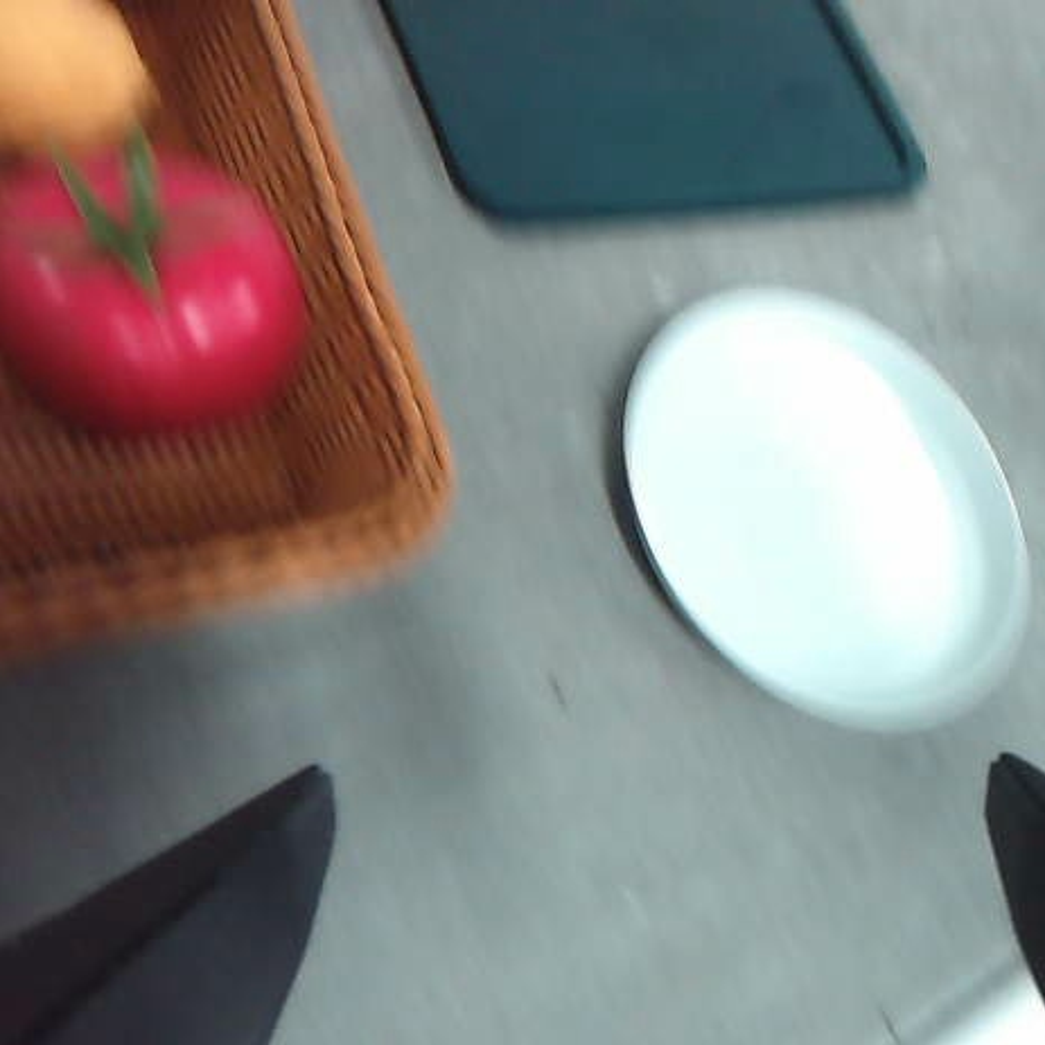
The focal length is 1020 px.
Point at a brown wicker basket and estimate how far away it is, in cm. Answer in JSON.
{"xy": [68, 536], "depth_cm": 30.2}
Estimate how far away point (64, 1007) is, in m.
0.076
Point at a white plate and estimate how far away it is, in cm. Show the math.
Location: (824, 506)
Endpoints: (656, 340), (996, 680)
Size in the image = √((996 - 656)² + (680 - 340)²) = 481 px
Actual size ≈ 20.0 cm
Depth = focal length · actual size / size in the image = 1020 · 20.0 / 481 = 42.4 cm
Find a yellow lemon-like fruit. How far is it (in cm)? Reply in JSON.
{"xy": [28, 73], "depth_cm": 29.5}
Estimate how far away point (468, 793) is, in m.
0.326
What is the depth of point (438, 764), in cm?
32.6
